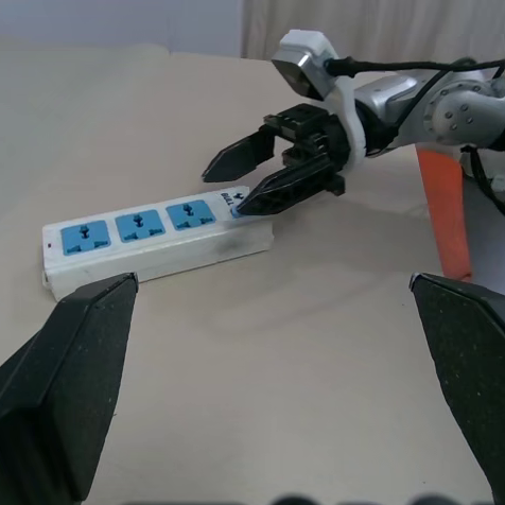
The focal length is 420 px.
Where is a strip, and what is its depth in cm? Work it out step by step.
Pixel: (153, 239)
Opposite edges: (42, 265), (259, 217)
Size in the image = sqrt((259 - 42)^2 + (265 - 217)^2) = 222 px
Real size: about 16.6 cm
Depth = focal length * real size / size in the image = 420 * 16.6 / 222 = 31.4 cm
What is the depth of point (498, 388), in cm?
7.1
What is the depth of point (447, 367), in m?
0.088
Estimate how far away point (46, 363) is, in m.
0.064
